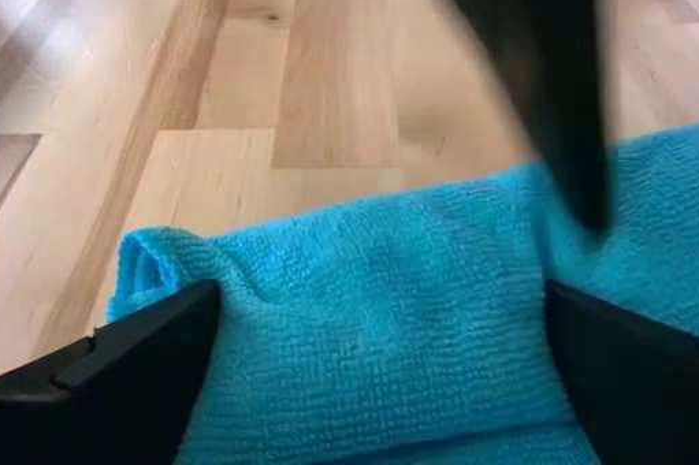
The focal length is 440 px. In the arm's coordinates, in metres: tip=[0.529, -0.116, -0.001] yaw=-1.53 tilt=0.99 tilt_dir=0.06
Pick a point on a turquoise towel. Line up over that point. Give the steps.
Turquoise towel: at (380, 367)
Going straight down, the gripper lands at: (378, 300)
Gap right in the image ≈ -0.001 m
Gap up in the image ≈ -0.020 m
Image right, in the arm's axes = (cos(yaw), sin(yaw)) = (cos(-1.53), sin(-1.53)) = (0.041, -0.999)
Image up, in the arm's axes = (-sin(yaw), cos(yaw)) = (0.999, 0.041)
Move = gap right × image right + gap up × image up = -0.001 × (0.041, -0.999) + (-0.020) × (0.999, 0.041) = (-0.020, 0.000) m
Target = tip + move = (0.529, -0.116) + (-0.020, 0.000) = (0.509, -0.116) m
Distance to move = √((-0.020)² + 0.000²) = 0.02000 m
Lined up to begin with (within 0.02 m)? 0.02000 ≥ 0.02, so no
